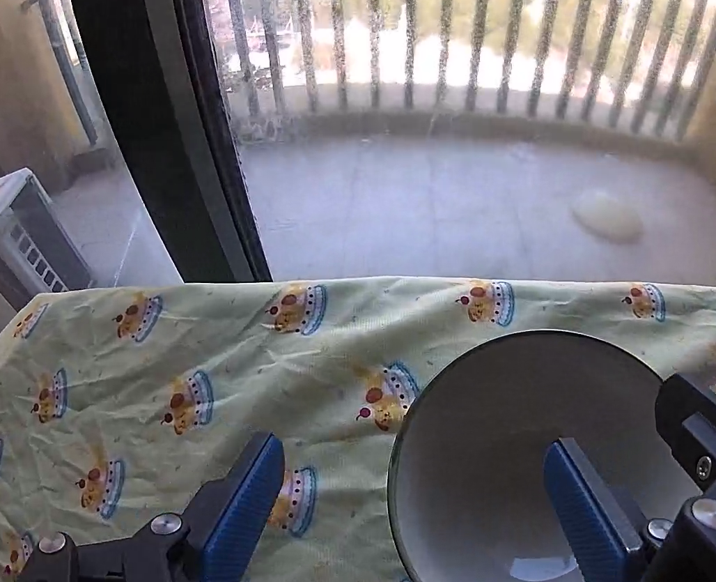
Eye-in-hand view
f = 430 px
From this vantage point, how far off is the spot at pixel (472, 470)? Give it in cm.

Around 16.3 centimetres.

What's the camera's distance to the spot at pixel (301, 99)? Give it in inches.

Looks like 15.9 inches.

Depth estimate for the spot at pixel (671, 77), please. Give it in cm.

About 33.1 centimetres from the camera.

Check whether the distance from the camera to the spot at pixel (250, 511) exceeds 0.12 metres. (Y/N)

N.

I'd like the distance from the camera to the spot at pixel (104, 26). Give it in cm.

24.6 centimetres, roughly.

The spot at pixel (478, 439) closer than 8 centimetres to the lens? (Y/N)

N.

